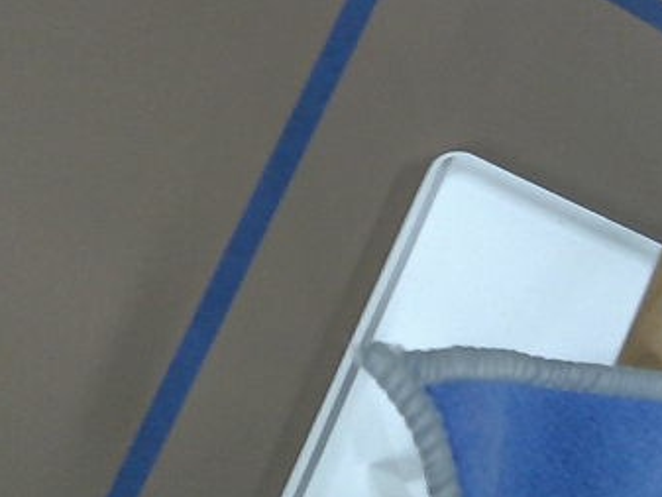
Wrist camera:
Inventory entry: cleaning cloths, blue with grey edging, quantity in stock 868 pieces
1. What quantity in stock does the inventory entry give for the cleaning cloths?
868 pieces
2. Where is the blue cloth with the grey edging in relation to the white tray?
Over part of the white tray
3. What's the camera's distance to the tray at x=497, y=264? In centimetres, please. Just the number.
33.3
4. What's the camera's distance to the spot at x=482, y=362? In centimetres, please. Just the number.
17.5
5. camera to the spot at x=344, y=183 distance pls
In centimetres, please. Just the number.
32.2
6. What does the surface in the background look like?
It is a plain brownish-grey surface with blue stripes across it.
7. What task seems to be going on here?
A blue cloth with a grey stitched edge seems to be being moved over or placed on a white tray, though a single photo can't confirm which.
